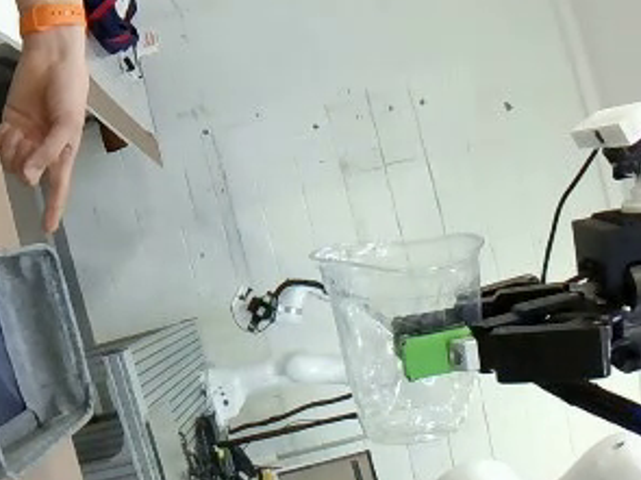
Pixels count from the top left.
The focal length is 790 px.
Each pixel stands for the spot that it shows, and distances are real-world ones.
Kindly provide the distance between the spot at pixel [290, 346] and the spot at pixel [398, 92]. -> Measured in 3D, the distance from the spot at pixel [290, 346] to the spot at pixel [398, 92] is 1.21 meters.
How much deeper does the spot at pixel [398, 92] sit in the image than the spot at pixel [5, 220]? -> The extra depth of the spot at pixel [398, 92] over the spot at pixel [5, 220] is 2.43 meters.
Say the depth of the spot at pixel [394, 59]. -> In this image, the depth of the spot at pixel [394, 59] is roughly 3.45 meters.
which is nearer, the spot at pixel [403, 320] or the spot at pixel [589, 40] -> Of the spot at pixel [403, 320] and the spot at pixel [589, 40], the one in front from the camera's view is the spot at pixel [403, 320].
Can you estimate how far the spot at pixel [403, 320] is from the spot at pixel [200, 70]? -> The spot at pixel [200, 70] and the spot at pixel [403, 320] are 3.15 meters apart.
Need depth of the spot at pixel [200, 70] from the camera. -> The spot at pixel [200, 70] appears at a camera distance of 3.41 meters.
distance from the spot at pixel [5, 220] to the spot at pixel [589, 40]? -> Taking depth into account, the spot at pixel [5, 220] and the spot at pixel [589, 40] are 3.02 meters apart.
